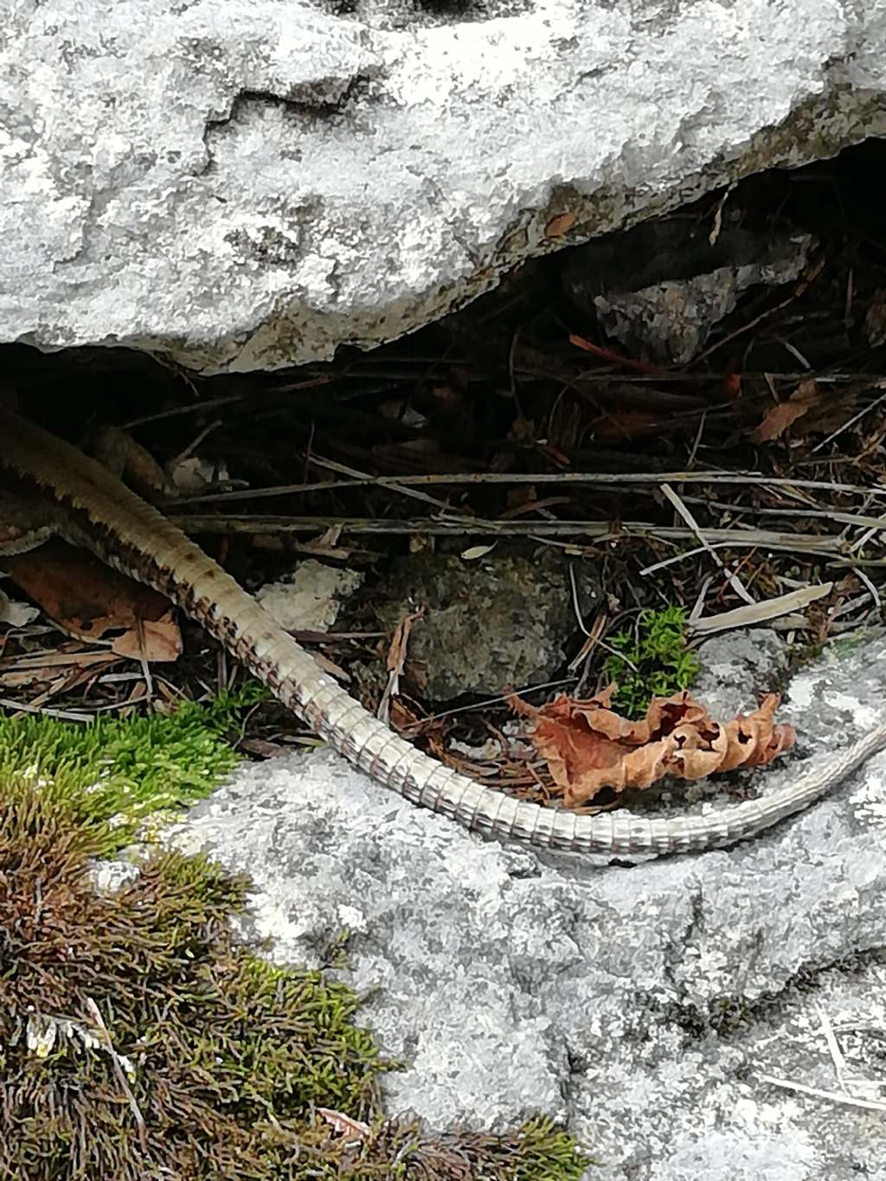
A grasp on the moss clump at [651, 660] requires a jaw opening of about 18 mm.
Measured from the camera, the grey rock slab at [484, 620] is 362 mm away.
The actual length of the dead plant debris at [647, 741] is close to 47 mm.
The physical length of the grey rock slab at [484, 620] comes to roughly 41 mm.
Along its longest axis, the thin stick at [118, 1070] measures 24 mm.
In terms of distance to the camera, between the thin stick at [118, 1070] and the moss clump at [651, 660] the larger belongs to the moss clump.
